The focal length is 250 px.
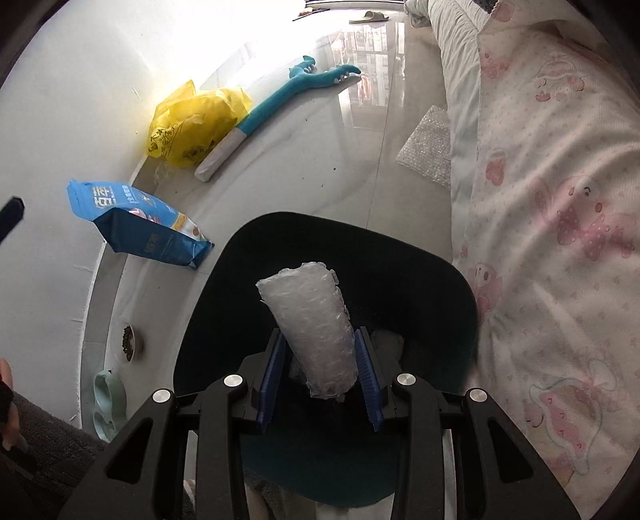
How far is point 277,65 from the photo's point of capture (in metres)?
0.77

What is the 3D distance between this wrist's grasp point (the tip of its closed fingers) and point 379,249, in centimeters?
9.0

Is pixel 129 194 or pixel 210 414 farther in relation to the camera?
pixel 129 194

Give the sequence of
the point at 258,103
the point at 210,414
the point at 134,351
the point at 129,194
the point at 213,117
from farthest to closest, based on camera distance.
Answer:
1. the point at 258,103
2. the point at 213,117
3. the point at 134,351
4. the point at 129,194
5. the point at 210,414

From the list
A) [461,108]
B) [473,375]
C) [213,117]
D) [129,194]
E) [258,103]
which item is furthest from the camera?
[258,103]

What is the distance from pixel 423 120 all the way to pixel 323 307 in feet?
2.21

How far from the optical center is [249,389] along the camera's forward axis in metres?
0.08

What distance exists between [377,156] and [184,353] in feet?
1.83

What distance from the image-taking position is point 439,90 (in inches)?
22.58

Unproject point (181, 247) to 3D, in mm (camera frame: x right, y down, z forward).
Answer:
(-302, -48, 475)

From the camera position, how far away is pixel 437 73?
603 millimetres

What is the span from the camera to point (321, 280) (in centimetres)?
11.2

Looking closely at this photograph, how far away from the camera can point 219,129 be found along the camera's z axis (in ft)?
1.92

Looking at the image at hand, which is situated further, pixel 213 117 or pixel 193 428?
pixel 213 117

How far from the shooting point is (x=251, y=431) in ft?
0.21

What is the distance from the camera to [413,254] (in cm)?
17.6

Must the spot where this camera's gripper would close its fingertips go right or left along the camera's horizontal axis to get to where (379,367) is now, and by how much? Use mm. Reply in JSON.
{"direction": "right", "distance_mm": 21}

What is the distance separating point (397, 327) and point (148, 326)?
24.05 inches

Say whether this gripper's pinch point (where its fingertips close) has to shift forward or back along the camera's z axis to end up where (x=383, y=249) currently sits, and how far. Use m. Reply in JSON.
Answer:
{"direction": "forward", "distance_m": 0.056}

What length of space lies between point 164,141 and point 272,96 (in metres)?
0.36

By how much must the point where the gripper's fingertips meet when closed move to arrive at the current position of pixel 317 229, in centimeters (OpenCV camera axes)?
(-0.2, -7.0, 7.0)

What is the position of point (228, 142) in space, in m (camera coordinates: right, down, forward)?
(-0.260, -0.364, 0.599)

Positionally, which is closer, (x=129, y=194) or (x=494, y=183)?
(x=494, y=183)

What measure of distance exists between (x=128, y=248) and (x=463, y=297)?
0.50m

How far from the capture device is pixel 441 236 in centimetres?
45.5

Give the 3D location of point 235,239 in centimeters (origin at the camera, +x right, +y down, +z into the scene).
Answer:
(-7.3, -2.7, 20.5)

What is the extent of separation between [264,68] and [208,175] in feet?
2.07
